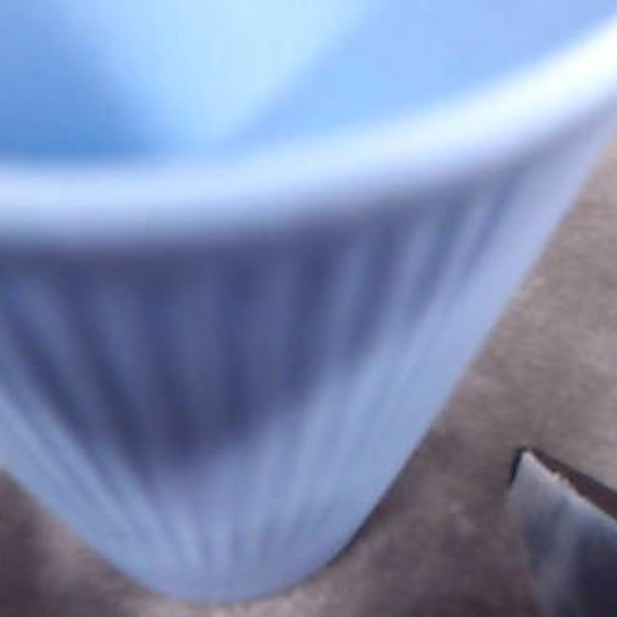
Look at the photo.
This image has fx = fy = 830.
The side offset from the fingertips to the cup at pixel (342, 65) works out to 1.5 cm right.
